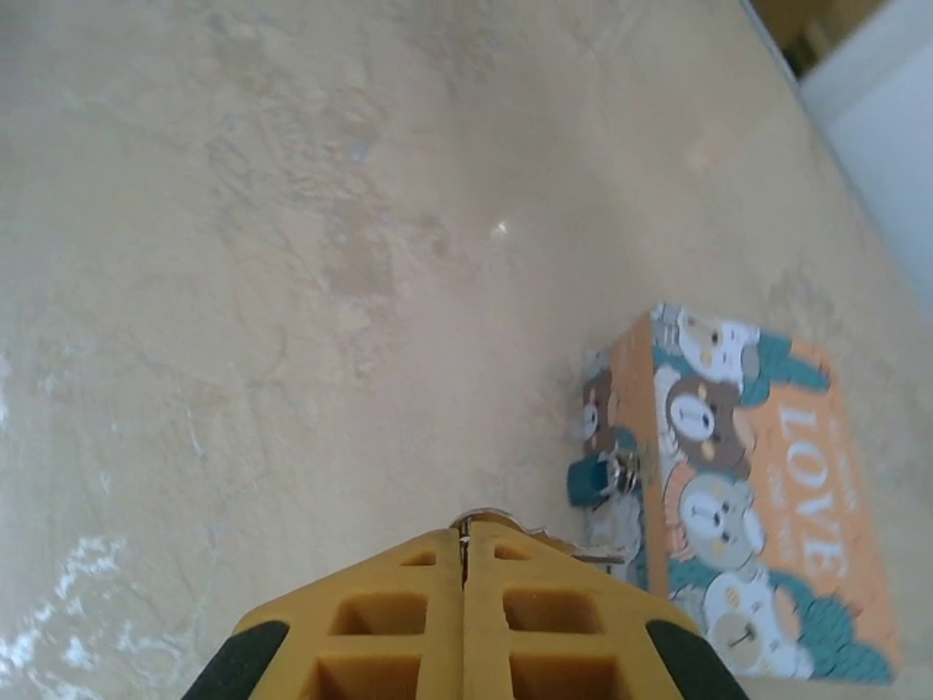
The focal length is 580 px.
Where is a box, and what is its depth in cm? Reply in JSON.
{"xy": [747, 524], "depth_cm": 27.0}
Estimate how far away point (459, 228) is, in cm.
37.5
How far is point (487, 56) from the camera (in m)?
0.455
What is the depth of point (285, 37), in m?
0.390
